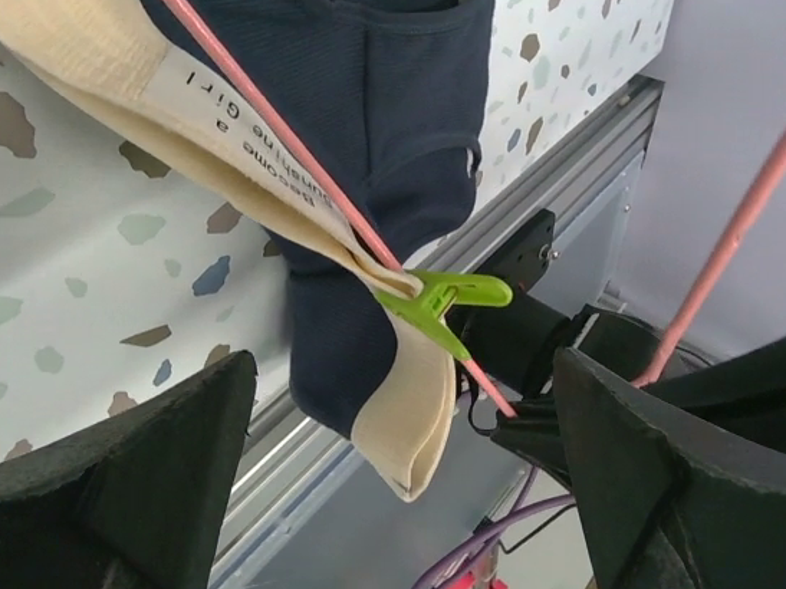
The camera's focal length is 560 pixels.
how far away is the waistband label near (233, 114) from the camera in this shot
I need it in metres. 0.147
Should the TCP slide left or right to align with the waistband label near (233, 114)? left
